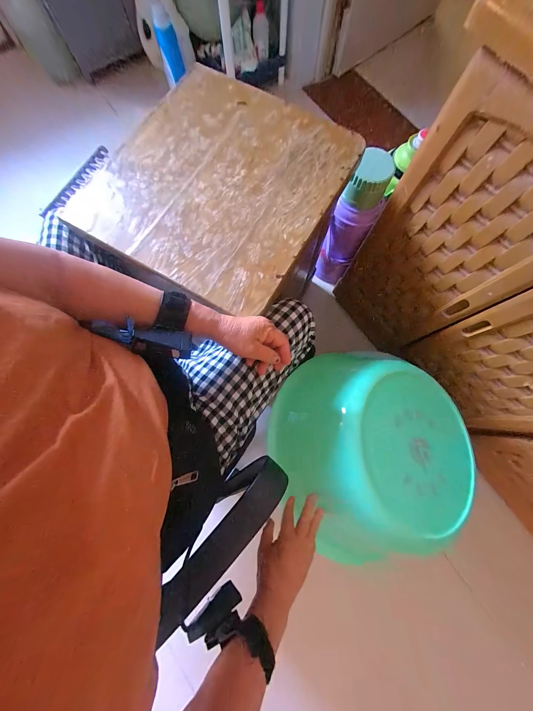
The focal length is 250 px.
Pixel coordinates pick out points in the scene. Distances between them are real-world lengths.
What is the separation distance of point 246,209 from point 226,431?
376 mm

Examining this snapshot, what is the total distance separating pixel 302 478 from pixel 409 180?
62.7 centimetres

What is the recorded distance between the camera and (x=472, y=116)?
32.6 centimetres

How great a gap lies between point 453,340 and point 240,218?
1.781 ft

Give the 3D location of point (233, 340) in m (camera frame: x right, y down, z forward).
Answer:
(-0.046, -0.021, 0.346)

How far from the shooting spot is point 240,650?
0.962 ft

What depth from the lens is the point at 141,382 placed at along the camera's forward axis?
0.277 metres

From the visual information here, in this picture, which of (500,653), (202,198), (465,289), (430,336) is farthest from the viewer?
(500,653)

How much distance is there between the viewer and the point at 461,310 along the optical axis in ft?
1.706

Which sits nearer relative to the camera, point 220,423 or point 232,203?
point 220,423

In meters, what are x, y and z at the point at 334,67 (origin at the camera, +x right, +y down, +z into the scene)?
(0.312, -1.329, 1.138)

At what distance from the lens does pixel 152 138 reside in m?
0.487

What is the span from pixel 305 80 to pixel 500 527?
88.23 inches

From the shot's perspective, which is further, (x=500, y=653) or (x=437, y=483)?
(x=500, y=653)

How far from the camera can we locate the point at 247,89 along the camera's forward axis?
477 mm

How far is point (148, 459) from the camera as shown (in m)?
0.222

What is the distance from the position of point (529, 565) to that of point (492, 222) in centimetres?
129.6

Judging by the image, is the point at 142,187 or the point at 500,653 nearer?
the point at 142,187

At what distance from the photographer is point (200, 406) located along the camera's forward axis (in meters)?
0.382

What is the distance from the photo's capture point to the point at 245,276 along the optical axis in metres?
0.401

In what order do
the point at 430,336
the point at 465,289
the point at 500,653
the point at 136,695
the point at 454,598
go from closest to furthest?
the point at 136,695, the point at 465,289, the point at 430,336, the point at 500,653, the point at 454,598

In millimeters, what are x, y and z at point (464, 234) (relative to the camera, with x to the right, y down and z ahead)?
(344, -210, 428)

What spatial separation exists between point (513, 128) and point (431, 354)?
1.580 ft
